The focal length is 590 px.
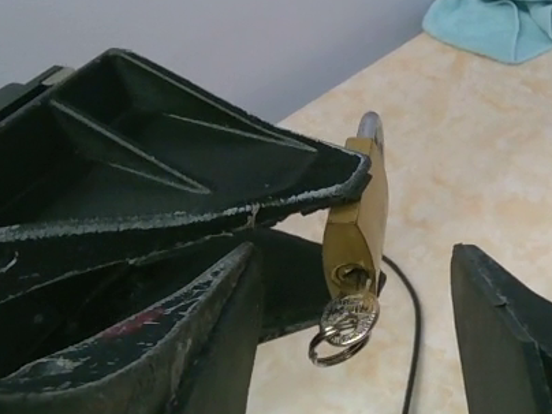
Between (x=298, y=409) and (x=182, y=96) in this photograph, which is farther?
(x=298, y=409)

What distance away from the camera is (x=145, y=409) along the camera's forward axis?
7.4 cm

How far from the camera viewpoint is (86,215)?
0.14 m

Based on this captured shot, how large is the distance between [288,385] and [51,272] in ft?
1.42

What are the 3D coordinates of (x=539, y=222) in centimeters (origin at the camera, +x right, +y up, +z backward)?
(25.5, -1.5, -54.3)

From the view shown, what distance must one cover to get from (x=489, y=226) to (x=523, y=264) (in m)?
0.06

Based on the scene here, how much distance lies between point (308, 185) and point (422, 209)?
0.49 meters

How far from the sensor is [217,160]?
0.15 meters

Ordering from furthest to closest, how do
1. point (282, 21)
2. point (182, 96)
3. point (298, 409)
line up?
point (282, 21)
point (298, 409)
point (182, 96)

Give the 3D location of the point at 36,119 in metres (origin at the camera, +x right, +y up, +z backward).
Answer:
(-0.057, 0.021, -0.153)

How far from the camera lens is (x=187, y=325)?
3.78 inches

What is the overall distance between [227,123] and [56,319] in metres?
0.07

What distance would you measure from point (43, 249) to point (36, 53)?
1.981 ft

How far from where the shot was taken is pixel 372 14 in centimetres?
82.7

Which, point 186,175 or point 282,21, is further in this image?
point 282,21

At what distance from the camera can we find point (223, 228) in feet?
0.45

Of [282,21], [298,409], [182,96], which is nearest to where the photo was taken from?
[182,96]

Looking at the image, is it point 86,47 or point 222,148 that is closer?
point 222,148

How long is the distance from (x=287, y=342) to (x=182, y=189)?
0.44 metres

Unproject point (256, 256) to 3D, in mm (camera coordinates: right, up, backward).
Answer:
(-4, -11, -140)

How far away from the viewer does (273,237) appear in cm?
17.9

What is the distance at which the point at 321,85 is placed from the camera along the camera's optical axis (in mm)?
855

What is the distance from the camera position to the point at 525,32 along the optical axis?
0.72m
